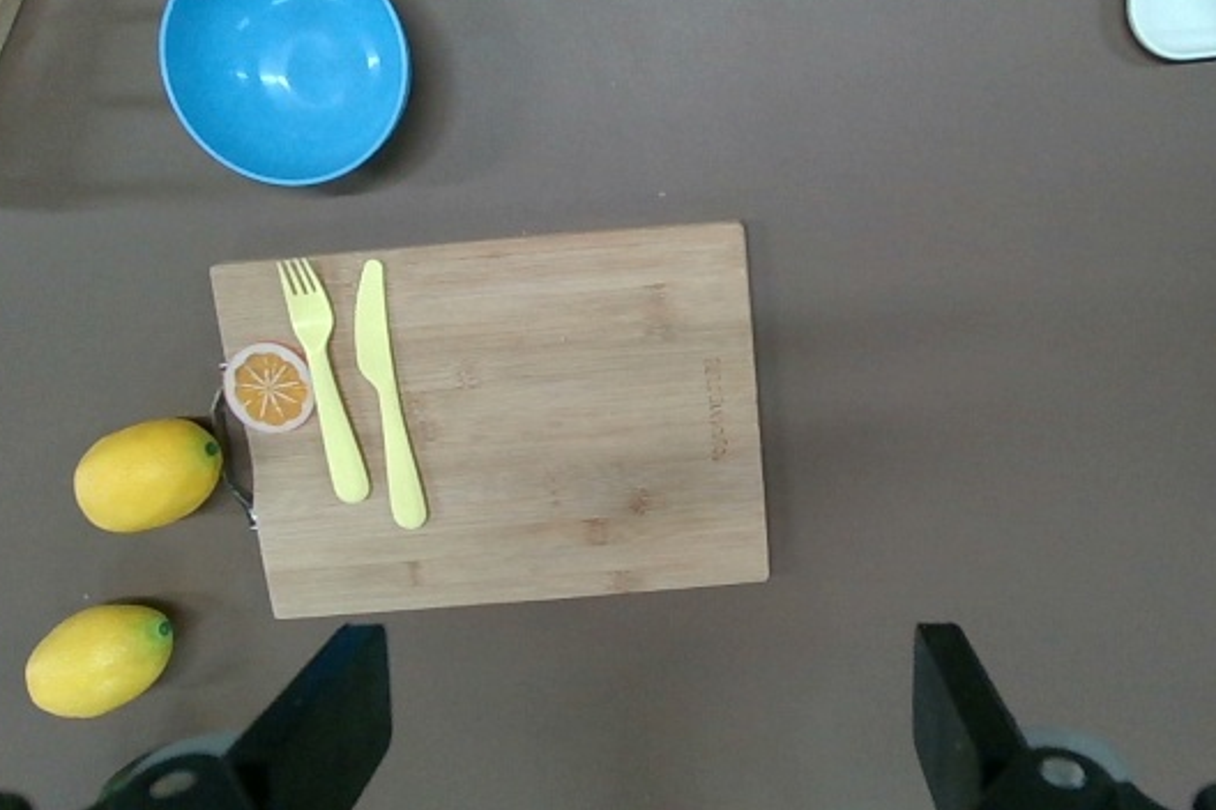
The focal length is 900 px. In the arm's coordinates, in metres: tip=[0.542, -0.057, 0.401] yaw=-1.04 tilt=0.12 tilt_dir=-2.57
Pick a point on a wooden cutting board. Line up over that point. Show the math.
Wooden cutting board: at (576, 367)
Where the gripper would land: (689, 274)
Offset right in the picture ~ -0.071 m
Offset up in the picture ~ -0.057 m
Picture right, in the arm's axes = (cos(yaw), sin(yaw)) = (cos(-1.04), sin(-1.04)) = (0.506, -0.862)
Picture up, in the arm's axes = (-sin(yaw), cos(yaw)) = (0.862, 0.506)
Move = offset right * picture right + offset up * picture up = -0.071 * (0.506, -0.862) + (-0.057) * (0.862, 0.506) = (-0.085, 0.032) m
Goal = tip + move = (0.542, -0.057) + (-0.085, 0.032) = (0.457, -0.025) m
Distance to move = sqrt((-0.085)**2 + 0.032**2) = 0.091 m
Lined up before moving (within 0.02 m)? 0.091 >= 0.02, so no
